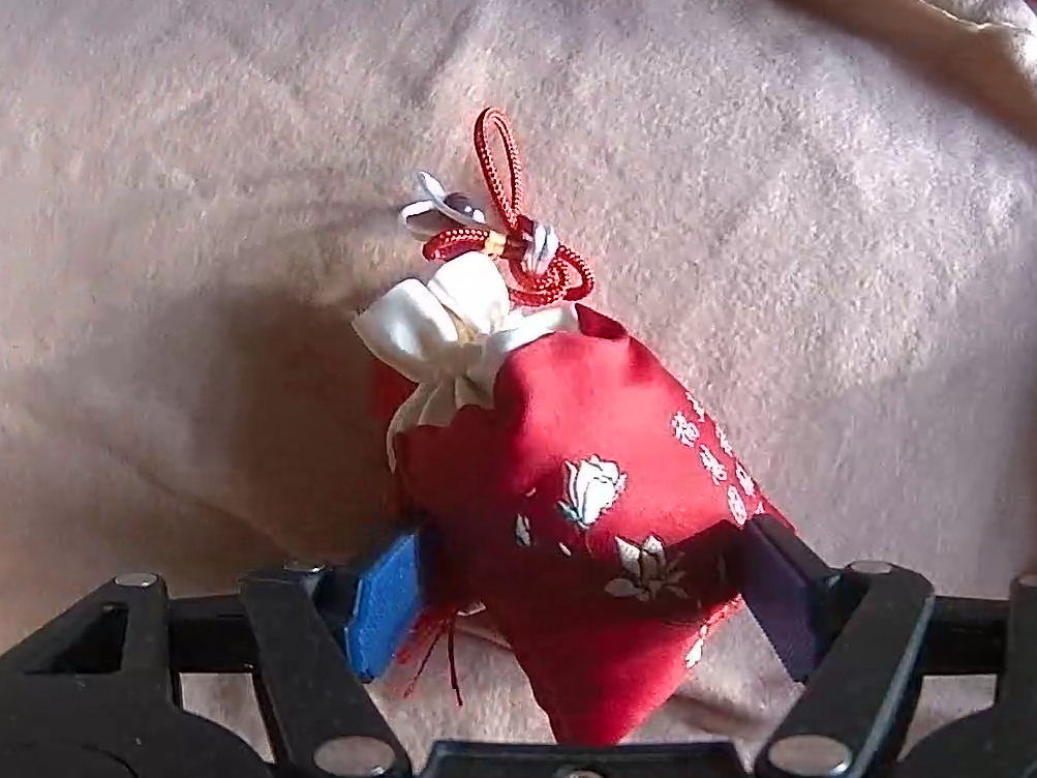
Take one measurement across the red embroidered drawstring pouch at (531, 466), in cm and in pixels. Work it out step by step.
Real span ≈ 8.2 cm
Opposite edges: (402, 282), (681, 680)
Span in pixels = sqrt((681 - 402)^2 + (680 - 282)^2) = 486 px
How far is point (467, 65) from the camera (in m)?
0.190
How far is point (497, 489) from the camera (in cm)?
11.7
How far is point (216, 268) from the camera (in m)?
0.167
